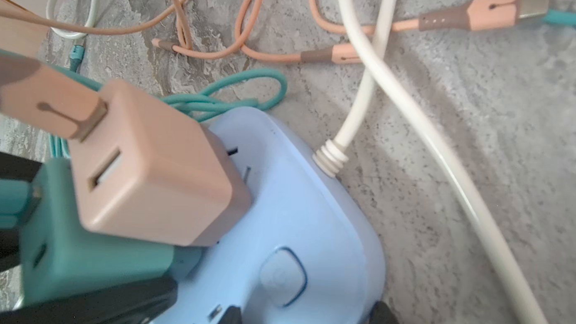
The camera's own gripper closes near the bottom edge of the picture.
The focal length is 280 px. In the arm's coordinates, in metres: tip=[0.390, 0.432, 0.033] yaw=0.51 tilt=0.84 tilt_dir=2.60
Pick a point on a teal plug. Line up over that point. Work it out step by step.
Teal plug: pixel (92, 251)
Spot straight below the gripper: (295, 321)
Gap right in the image: about -0.035 m
Gap up in the image: about 0.023 m
Image right, in the arm's axes = (cos(yaw), sin(yaw)) = (cos(0.51), sin(0.51)) = (0.873, 0.488)
Image up, in the arm's axes = (-sin(yaw), cos(yaw)) = (-0.488, 0.873)
Move = gap right * image right + gap up * image up = -0.035 * (0.873, 0.488) + 0.023 * (-0.488, 0.873) = (-0.042, 0.003) m
New position = tip + move = (0.390, 0.432) + (-0.042, 0.003) = (0.348, 0.435) m
Distance to move = sqrt((-0.042)^2 + 0.003^2) = 0.042 m
Lined up to begin with (within 0.02 m)? 0.042 >= 0.02, so no
